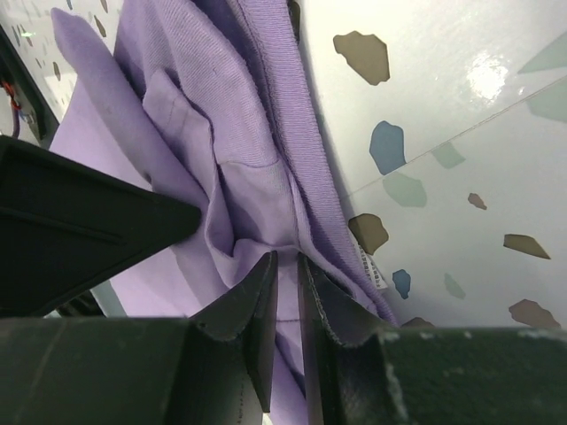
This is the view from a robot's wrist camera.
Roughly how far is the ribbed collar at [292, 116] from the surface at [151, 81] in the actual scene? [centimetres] The distance of the ribbed collar at [292, 116] from the surface at [151, 81] is about 7.2 cm.
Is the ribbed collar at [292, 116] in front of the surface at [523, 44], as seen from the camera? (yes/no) No
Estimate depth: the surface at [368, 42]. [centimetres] From where the picture was taken, the surface at [368, 42] is about 9.0 cm away.
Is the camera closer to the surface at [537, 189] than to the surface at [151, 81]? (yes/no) Yes
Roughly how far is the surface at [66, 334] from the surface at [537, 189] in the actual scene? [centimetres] The surface at [66, 334] and the surface at [537, 189] are 9.0 cm apart.
